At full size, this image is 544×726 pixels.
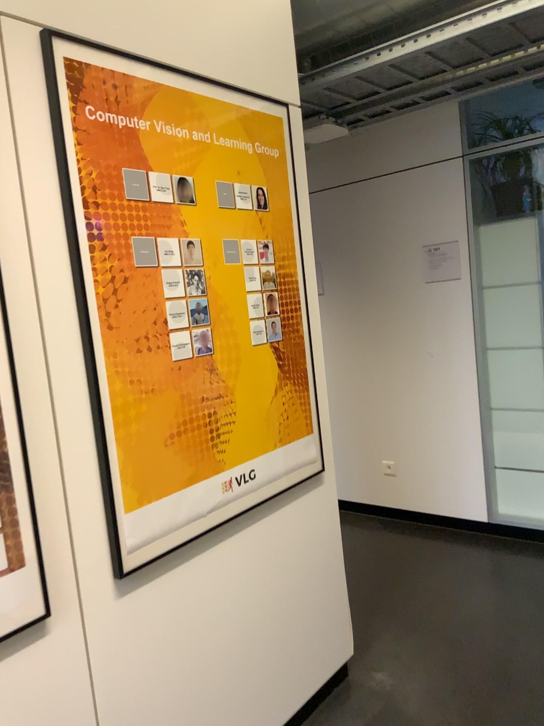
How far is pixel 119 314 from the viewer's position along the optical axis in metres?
1.50

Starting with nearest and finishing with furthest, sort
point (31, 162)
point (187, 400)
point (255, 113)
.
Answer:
1. point (31, 162)
2. point (187, 400)
3. point (255, 113)

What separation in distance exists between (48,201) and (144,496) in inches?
29.8

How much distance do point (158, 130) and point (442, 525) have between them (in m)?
2.96

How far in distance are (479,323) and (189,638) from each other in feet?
8.06

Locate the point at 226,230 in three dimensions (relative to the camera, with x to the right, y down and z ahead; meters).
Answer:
(-0.13, -0.38, 1.82)

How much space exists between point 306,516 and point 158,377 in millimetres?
867

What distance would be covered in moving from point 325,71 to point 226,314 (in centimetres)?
121

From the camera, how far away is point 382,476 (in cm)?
389

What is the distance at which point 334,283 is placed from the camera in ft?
12.8

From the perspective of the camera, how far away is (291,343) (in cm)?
205

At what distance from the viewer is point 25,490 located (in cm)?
129

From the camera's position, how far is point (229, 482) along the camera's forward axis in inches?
70.8

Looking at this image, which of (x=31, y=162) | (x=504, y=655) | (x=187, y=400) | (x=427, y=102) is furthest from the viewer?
(x=427, y=102)

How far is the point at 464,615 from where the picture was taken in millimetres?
2676

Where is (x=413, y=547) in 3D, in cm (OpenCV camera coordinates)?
(82, 110, 345)

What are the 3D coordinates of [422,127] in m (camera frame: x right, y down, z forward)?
(0.86, -1.30, 3.43)

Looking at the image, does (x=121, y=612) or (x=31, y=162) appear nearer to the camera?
(x=31, y=162)

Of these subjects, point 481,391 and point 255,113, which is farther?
point 481,391

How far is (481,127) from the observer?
3.53m

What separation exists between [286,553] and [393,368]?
6.31ft

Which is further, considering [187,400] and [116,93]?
[187,400]

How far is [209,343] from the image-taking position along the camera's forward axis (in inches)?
68.6
